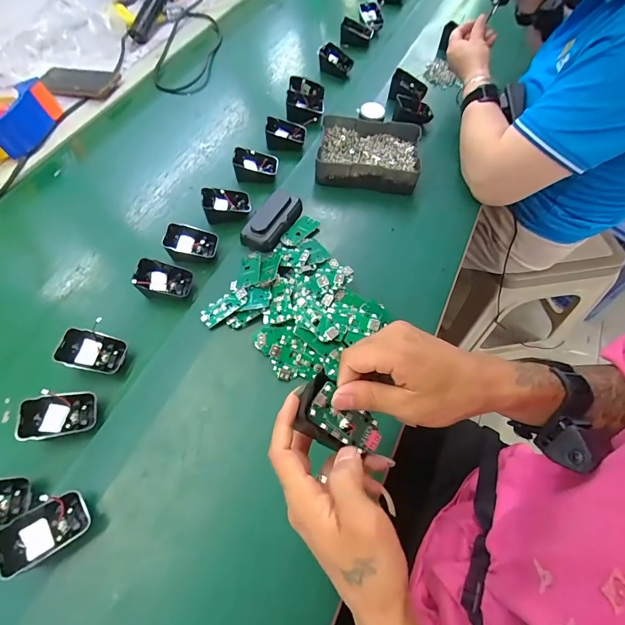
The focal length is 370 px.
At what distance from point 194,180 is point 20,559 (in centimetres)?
51.9

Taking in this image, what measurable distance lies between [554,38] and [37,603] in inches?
38.37

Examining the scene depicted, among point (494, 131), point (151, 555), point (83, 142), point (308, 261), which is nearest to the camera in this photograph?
point (151, 555)

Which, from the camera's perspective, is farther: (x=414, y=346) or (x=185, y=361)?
(x=185, y=361)

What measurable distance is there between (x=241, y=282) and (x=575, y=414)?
379 millimetres

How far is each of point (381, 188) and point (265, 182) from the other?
188 millimetres

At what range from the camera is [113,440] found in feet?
1.296

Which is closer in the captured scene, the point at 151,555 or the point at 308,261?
the point at 151,555

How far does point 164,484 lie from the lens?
37.5 cm

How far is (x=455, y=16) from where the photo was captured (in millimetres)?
804

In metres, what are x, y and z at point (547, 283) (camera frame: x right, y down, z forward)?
(0.533, -0.066, 0.840)

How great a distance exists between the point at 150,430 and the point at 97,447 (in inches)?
2.22

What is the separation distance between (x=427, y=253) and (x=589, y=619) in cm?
42.0

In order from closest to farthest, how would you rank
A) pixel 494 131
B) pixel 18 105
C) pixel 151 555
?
pixel 151 555
pixel 494 131
pixel 18 105

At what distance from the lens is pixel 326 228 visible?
552 mm

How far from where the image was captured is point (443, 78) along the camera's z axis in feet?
2.506

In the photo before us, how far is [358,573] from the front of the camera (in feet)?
0.726

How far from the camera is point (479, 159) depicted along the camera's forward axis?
0.515 m

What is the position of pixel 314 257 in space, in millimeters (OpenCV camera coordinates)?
(2, -73, 492)

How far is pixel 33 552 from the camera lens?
327 mm

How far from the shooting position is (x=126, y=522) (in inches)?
14.29

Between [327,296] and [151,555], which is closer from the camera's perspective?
[151,555]

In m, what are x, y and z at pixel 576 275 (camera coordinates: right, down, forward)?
(0.593, -0.083, 0.831)
